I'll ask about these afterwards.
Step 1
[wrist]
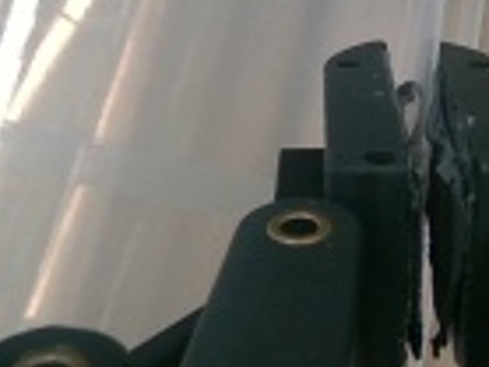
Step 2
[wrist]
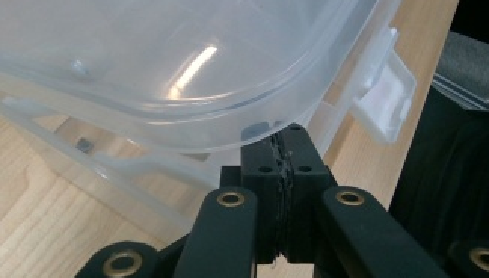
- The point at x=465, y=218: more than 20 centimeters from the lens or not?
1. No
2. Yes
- 2
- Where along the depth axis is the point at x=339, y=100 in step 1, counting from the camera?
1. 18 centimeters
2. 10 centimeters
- 2
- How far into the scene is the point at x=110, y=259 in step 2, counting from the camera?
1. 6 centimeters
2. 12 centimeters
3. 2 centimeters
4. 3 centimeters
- 1
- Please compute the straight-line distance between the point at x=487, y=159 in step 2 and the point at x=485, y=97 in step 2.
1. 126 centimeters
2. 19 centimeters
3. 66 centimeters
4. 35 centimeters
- 1
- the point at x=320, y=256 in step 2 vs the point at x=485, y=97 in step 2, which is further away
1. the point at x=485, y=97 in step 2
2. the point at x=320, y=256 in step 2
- 1
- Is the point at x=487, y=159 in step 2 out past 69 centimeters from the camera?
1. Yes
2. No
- 2
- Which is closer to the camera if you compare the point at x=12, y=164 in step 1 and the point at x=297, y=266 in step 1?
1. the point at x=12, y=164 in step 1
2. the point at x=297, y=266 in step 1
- 2
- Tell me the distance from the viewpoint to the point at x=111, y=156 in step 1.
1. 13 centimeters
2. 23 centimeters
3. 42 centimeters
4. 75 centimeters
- 2
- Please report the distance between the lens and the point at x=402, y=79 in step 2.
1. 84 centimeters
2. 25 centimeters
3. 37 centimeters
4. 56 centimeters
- 2
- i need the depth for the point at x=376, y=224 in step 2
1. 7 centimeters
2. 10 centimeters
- 1
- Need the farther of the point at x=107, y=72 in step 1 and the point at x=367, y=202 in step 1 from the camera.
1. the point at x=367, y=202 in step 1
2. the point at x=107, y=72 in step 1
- 2
